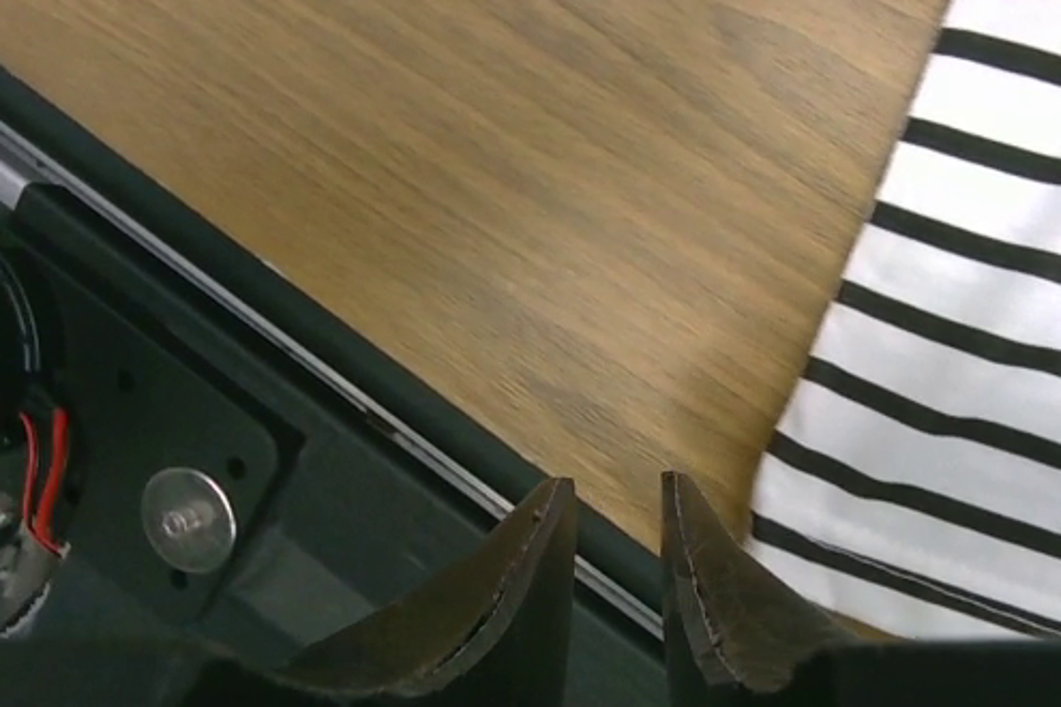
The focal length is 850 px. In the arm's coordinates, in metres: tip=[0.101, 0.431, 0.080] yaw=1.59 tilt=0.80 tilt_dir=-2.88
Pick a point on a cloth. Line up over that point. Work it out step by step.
Cloth: at (1053, 429)
Where the gripper would land: (679, 444)
Error right in the picture ≈ 0.082 m
Error up in the picture ≈ 0.006 m
Picture right, in the arm's axes = (cos(yaw), sin(yaw)) = (cos(1.59), sin(1.59)) = (-0.019, 1.000)
Picture up, in the arm's axes = (-sin(yaw), cos(yaw)) = (-1.000, -0.019)
Move = error right × picture right + error up × picture up = 0.082 × (-0.019, 1.000) + 0.006 × (-1.000, -0.019) = (-0.008, 0.082) m
Goal = tip + move = (0.101, 0.431) + (-0.008, 0.082) = (0.093, 0.513) m
Length of the move = √((-0.008)² + 0.082²) = 0.082 m
Lined up before moving (within 0.02 m)? 0.082 ≥ 0.02, so no
